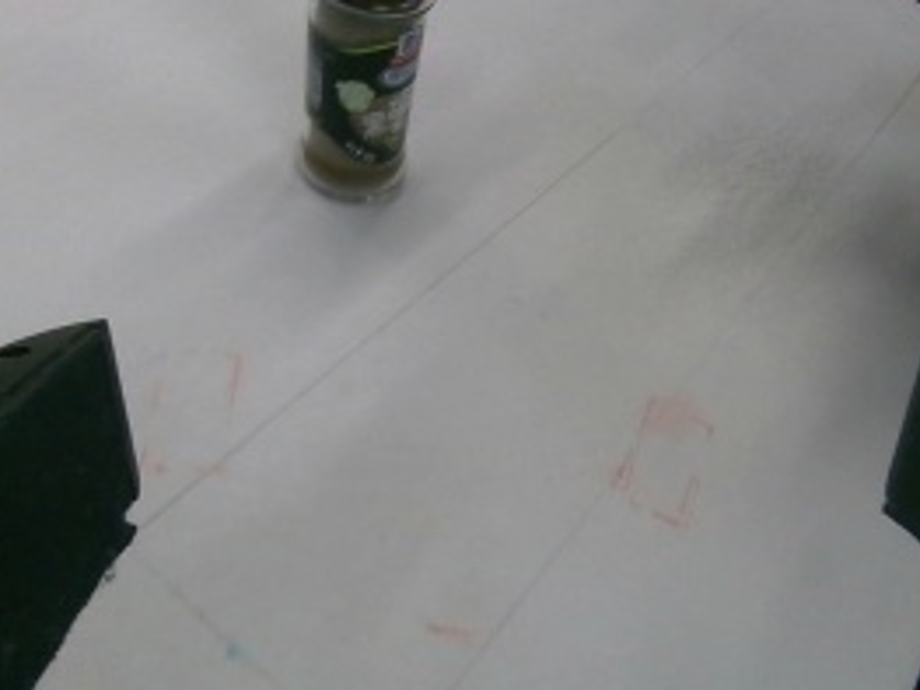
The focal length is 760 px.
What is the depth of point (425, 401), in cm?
24.4
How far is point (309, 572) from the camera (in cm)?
20.7
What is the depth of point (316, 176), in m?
0.279
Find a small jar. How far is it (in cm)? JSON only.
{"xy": [358, 36], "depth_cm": 22.8}
